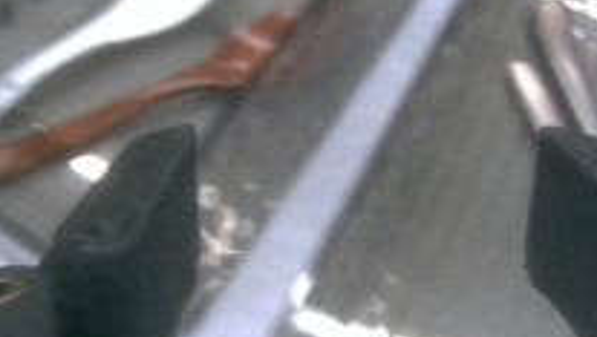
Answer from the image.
[request] How far back from the lens is the spot at (321, 309)?
[A] 0.292 meters
[B] 0.092 meters
[C] 0.164 meters
[reply] [C] 0.164 meters
[request] Along the viewing direction, how far away is the spot at (301, 30)?
[A] 0.411 meters
[B] 0.098 meters
[C] 0.201 meters
[D] 0.048 meters
[reply] [C] 0.201 meters
[request] how far apart the spot at (304, 70) and the spot at (428, 266)
[A] 0.316 meters
[B] 0.163 meters
[C] 0.084 meters
[reply] [C] 0.084 meters
[request] What's the depth of the spot at (431, 205) in this frame?
[A] 0.567 meters
[B] 0.371 meters
[C] 0.243 meters
[reply] [C] 0.243 meters
[request] Estimate the camera's range to the spot at (413, 162).
[A] 0.060 meters
[B] 0.217 meters
[C] 0.114 meters
[D] 0.414 meters
[reply] [B] 0.217 meters
[request] How far from the camera would you say the spot at (304, 70) is?
[A] 0.518 meters
[B] 0.336 meters
[C] 0.218 meters
[reply] [C] 0.218 meters
[request] Depth of the spot at (428, 266) from the viewer?
[A] 0.231 meters
[B] 0.334 meters
[C] 0.484 meters
[D] 0.701 meters
[reply] [A] 0.231 meters
[request] dist the spot at (301, 30) to the spot at (413, 162)?
[A] 0.060 meters
[B] 0.092 meters
[C] 0.039 meters
[reply] [A] 0.060 meters
